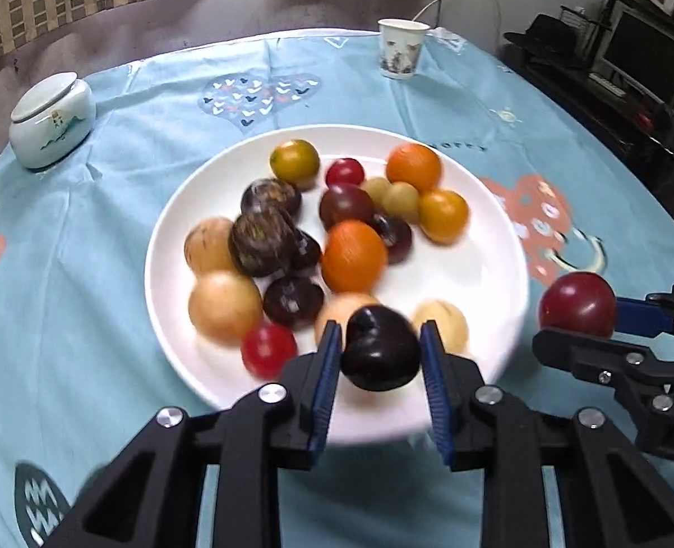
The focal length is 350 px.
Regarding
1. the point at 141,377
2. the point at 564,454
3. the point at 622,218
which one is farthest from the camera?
the point at 622,218

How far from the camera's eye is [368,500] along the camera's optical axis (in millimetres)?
156

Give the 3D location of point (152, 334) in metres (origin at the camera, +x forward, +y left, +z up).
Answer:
(0.204, 0.123, -0.042)

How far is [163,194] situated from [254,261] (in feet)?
0.514

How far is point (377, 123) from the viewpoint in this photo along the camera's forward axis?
35.5cm

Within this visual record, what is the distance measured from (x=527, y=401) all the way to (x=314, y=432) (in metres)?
0.173

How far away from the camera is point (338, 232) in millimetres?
200

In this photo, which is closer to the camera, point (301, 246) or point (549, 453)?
point (549, 453)

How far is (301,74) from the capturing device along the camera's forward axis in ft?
1.379

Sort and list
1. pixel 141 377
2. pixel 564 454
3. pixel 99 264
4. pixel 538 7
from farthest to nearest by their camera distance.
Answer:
pixel 538 7 > pixel 99 264 > pixel 141 377 > pixel 564 454

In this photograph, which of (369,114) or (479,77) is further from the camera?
(479,77)

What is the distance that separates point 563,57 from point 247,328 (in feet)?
4.252

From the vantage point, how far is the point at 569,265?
0.820 feet

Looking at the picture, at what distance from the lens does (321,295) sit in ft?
0.648

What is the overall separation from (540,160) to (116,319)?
0.437 m

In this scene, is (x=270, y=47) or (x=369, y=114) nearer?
(x=369, y=114)

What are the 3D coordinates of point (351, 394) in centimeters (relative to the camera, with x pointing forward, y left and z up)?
(18.6, -0.7, -6.8)

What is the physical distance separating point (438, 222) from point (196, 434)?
0.670 ft

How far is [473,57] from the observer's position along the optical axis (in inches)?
19.28

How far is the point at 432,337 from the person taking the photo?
10.9 centimetres

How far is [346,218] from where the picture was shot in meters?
0.224

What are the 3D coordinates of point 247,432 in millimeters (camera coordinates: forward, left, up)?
(70, 21, -35)

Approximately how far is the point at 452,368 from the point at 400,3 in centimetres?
119.8
